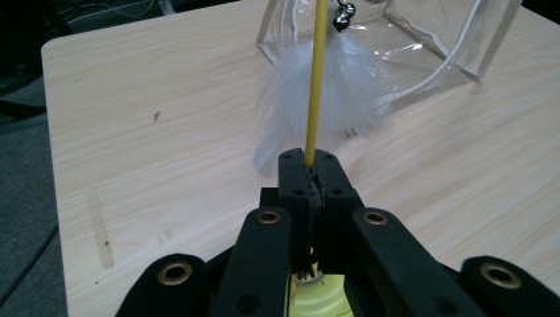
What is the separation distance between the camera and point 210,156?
12.10 inches

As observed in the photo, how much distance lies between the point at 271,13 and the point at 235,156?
0.643ft

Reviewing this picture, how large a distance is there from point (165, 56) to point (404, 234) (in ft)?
1.379

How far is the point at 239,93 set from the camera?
0.367 m

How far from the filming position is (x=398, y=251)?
6.1cm

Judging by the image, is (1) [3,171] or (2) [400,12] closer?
(2) [400,12]

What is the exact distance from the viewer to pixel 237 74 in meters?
0.387

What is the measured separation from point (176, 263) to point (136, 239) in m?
0.222

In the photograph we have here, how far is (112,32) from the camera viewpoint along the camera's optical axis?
0.433 m

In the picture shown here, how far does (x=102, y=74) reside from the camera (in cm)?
37.5

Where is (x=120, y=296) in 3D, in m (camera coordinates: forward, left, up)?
(0.225, 0.126, -0.109)

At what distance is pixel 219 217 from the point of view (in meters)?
0.267

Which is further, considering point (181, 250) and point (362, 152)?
point (362, 152)

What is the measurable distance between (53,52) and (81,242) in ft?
1.000

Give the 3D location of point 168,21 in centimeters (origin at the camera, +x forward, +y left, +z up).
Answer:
(45.7, 17.9, 22.0)

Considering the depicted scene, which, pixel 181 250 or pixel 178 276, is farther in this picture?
pixel 181 250

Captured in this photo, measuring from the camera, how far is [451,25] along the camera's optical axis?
491mm
